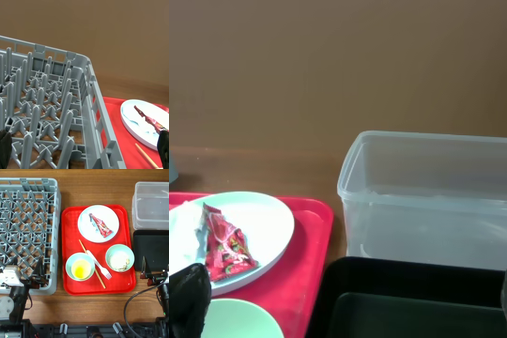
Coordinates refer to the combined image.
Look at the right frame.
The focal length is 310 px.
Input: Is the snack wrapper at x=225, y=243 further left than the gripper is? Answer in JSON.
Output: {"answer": true}
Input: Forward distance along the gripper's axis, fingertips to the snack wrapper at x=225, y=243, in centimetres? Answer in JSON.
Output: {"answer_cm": 21.8}
